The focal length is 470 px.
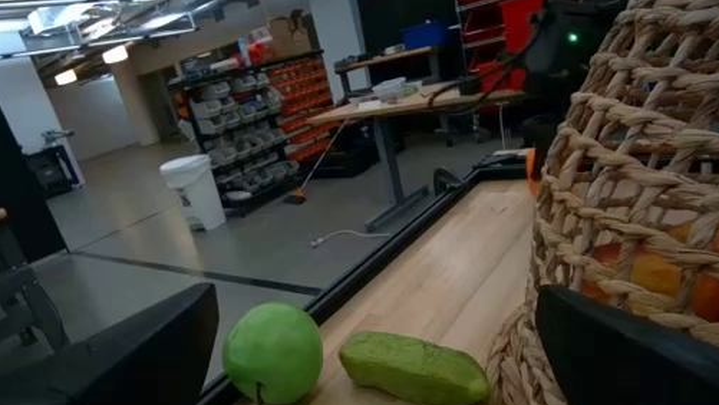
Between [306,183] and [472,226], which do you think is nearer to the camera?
[472,226]

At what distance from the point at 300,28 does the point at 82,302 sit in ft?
11.207

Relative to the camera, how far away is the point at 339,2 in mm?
5700

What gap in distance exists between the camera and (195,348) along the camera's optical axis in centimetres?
9.0

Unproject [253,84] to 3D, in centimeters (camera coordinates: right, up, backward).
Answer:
(-99.2, 109.7, -435.6)

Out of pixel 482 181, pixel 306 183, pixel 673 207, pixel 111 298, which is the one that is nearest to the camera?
pixel 673 207

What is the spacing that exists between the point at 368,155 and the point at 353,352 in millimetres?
4368

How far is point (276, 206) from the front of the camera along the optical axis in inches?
166.71

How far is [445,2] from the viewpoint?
4911mm

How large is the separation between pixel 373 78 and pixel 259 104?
151.8cm

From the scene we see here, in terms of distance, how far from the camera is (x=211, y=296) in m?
0.102

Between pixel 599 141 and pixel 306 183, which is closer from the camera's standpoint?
pixel 599 141

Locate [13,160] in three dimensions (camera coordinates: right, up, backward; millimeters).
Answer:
(-2930, 359, -3830)

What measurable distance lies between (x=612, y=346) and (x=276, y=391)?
0.313 m

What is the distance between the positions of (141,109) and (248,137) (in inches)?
82.71

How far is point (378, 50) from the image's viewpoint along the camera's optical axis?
5.585m

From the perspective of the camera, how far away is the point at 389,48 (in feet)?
17.860

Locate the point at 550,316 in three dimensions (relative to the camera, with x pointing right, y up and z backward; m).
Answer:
(0.042, -0.025, -0.102)

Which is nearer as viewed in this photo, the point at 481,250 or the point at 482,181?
the point at 481,250

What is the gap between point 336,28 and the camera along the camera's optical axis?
583.5 cm

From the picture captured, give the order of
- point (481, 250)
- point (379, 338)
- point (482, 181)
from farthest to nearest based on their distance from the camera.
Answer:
point (482, 181) → point (481, 250) → point (379, 338)

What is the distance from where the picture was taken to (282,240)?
3.321m

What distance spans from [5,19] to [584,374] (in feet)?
22.015
